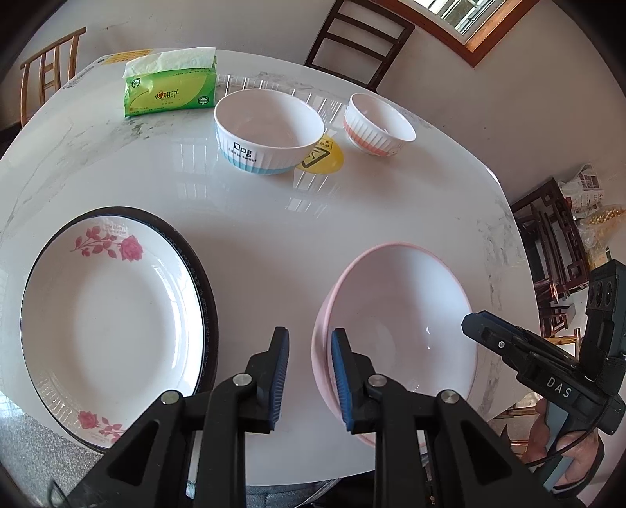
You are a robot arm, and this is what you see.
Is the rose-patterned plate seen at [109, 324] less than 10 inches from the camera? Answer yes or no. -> yes
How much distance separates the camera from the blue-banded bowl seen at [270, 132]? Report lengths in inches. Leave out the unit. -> 10.0
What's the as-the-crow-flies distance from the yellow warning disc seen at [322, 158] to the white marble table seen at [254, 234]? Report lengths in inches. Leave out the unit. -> 6.0
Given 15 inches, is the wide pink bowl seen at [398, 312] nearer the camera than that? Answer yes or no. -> yes
